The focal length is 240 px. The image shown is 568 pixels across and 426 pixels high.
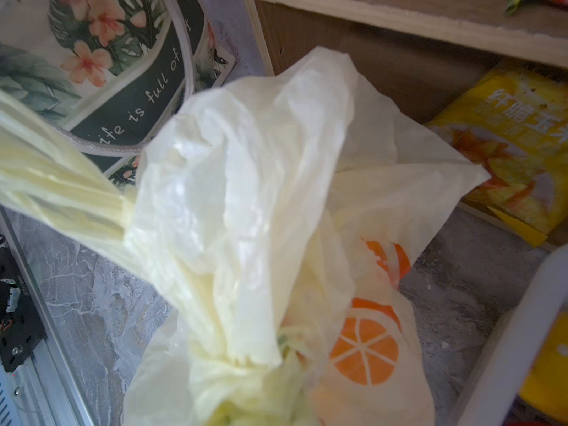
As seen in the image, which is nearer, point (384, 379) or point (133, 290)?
point (384, 379)

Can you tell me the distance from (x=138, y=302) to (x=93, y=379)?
0.10 m

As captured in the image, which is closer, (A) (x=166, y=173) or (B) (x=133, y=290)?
(A) (x=166, y=173)

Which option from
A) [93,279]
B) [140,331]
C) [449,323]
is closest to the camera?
[449,323]

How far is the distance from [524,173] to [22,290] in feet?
2.12

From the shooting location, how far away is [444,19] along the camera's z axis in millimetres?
123

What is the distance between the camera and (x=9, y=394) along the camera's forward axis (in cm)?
29.9

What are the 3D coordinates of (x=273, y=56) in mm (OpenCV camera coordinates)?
(-11, -138, 223)

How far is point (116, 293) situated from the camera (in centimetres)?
31.2

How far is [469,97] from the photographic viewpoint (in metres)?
0.25

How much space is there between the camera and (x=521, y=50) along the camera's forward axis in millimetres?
118

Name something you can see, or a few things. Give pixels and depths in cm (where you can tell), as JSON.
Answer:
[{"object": "yellow packet", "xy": [531, 147], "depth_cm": 22.2}, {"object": "twisted handle strand", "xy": [15, 166]}]

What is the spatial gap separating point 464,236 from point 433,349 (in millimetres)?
104

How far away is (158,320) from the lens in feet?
0.95

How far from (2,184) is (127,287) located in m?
0.30

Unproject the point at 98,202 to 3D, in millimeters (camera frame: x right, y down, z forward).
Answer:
(-56, -3, 67)

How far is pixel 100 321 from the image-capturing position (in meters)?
0.30

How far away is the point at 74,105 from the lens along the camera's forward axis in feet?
0.69
